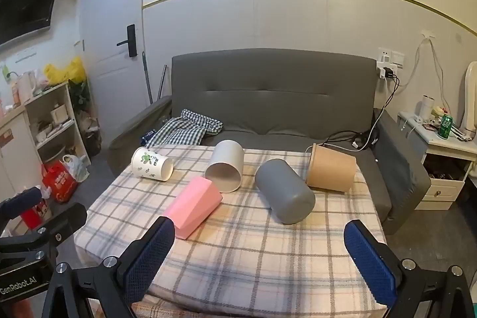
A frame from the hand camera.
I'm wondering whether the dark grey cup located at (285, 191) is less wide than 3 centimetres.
nope
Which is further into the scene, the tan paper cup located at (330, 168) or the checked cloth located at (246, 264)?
The tan paper cup is farther.
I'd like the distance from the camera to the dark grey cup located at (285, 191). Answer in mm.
About 305 millimetres from the camera.
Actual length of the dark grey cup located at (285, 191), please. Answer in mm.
It comes to about 117 millimetres.
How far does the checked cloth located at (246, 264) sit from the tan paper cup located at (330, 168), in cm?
About 21.7 centimetres apart.
